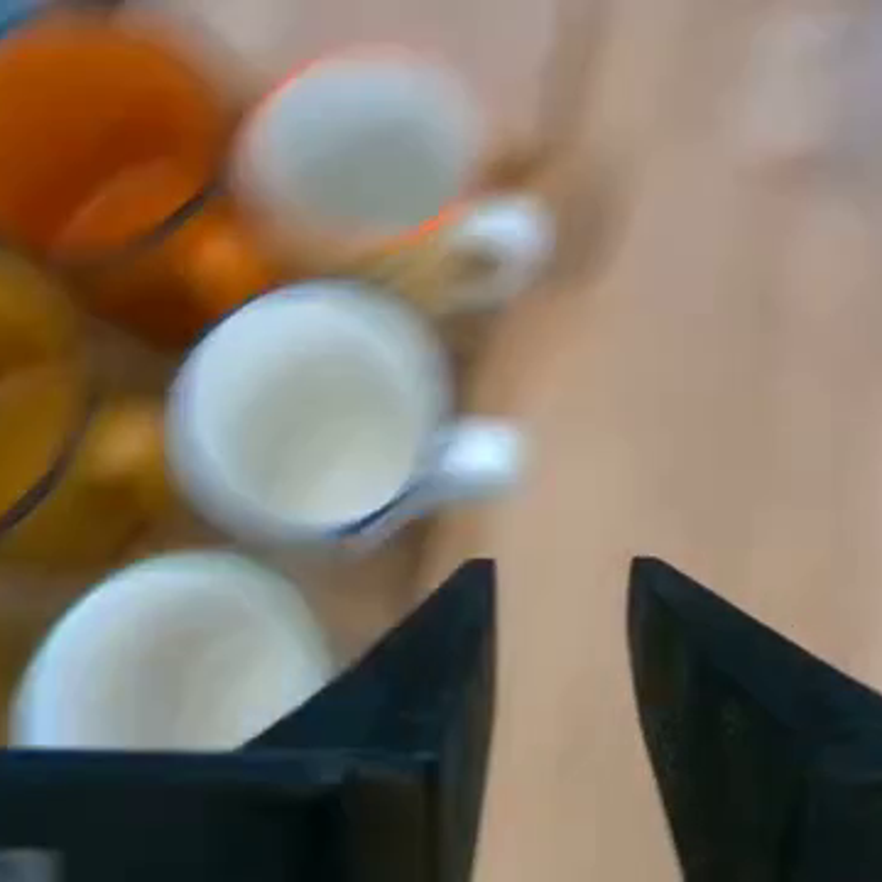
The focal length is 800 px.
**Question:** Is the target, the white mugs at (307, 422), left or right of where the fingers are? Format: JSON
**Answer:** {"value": "left"}

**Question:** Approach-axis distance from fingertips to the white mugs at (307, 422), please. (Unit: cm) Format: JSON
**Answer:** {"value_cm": 14.0}

